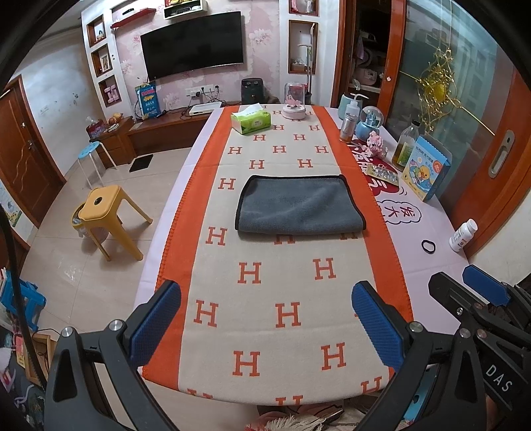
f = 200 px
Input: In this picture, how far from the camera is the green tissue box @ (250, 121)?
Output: 707 mm.
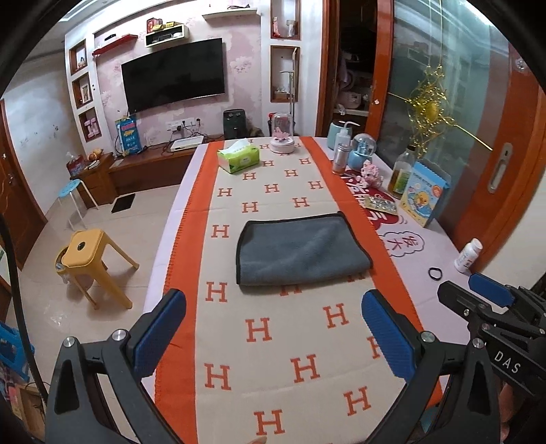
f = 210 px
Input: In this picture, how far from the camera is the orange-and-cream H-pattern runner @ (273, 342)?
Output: 338 mm.
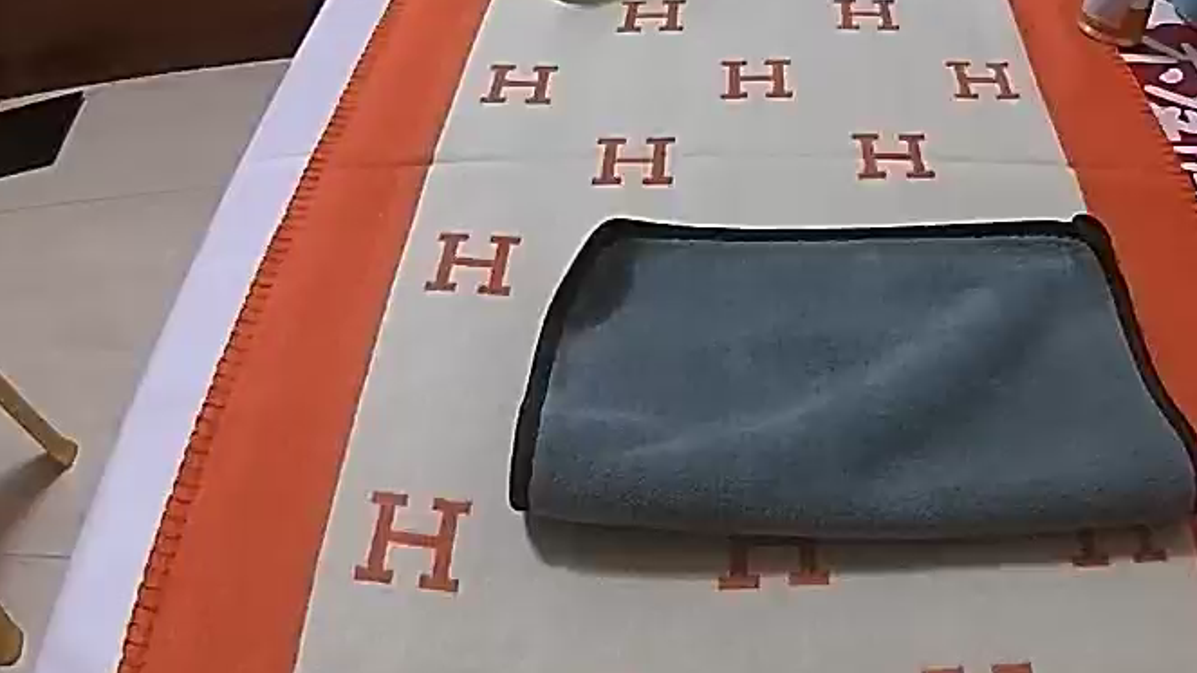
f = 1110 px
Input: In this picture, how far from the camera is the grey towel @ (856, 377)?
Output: 491 mm.
